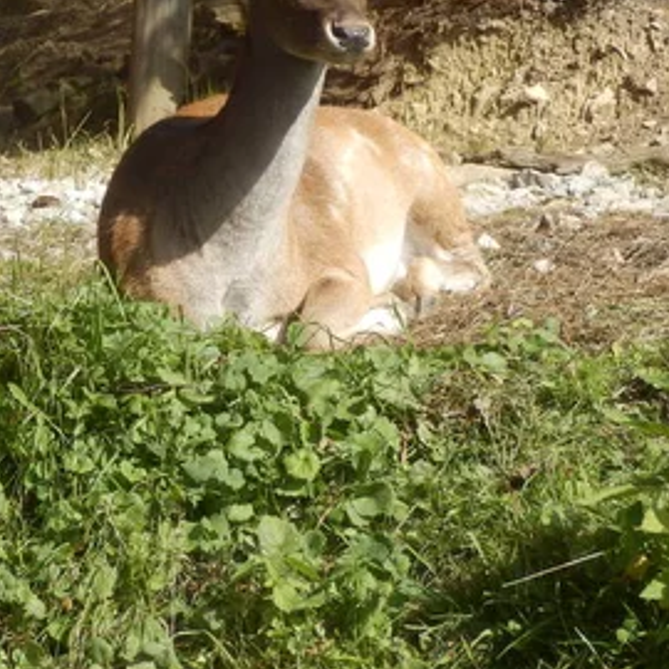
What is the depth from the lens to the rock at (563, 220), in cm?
874.6
